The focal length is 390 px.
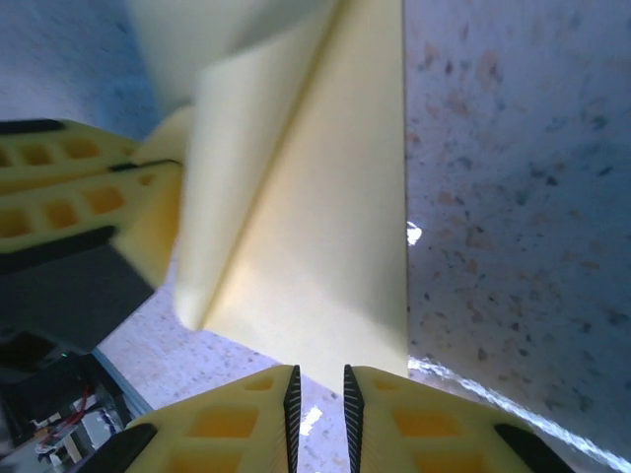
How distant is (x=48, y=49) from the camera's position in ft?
0.593

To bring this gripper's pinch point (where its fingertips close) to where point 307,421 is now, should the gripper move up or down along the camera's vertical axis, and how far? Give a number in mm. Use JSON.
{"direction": "down", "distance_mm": 34}

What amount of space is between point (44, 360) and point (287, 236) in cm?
9.4

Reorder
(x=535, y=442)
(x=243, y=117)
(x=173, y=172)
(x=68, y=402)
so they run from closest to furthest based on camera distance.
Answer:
(x=535, y=442), (x=243, y=117), (x=173, y=172), (x=68, y=402)

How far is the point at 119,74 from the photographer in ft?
0.471

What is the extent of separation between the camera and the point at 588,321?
0.066m

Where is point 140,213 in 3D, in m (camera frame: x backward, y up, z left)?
(-0.110, 0.008, 0.051)

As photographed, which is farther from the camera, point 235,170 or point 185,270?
point 185,270

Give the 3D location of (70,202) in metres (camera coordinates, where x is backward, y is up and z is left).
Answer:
(-0.104, 0.010, 0.067)

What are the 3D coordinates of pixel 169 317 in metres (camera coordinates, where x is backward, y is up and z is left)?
(-0.207, -0.042, 0.080)

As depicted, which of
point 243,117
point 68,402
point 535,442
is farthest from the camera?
point 68,402

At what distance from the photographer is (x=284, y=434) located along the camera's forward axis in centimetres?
6.3

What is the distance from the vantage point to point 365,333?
0.346 feet

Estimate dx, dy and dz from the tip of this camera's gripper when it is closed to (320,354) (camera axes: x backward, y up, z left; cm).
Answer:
(-3.1, -0.2, 0.0)

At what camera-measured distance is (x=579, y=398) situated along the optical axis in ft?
0.235

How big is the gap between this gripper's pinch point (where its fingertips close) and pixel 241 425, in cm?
2.8

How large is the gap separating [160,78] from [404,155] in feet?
0.302

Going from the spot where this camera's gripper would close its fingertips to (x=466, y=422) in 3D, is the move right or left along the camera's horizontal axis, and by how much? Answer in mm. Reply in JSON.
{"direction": "right", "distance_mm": 23}

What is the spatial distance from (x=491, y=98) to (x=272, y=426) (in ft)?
0.211

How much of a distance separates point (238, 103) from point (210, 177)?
0.023 metres

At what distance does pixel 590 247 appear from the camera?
0.201 ft

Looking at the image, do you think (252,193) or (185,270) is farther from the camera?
(185,270)

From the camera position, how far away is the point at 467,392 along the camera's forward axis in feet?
0.293

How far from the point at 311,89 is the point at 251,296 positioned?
7.8cm

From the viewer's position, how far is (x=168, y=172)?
0.123 meters

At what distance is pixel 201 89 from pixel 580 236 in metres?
0.074

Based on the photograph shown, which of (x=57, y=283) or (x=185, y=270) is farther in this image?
(x=185, y=270)
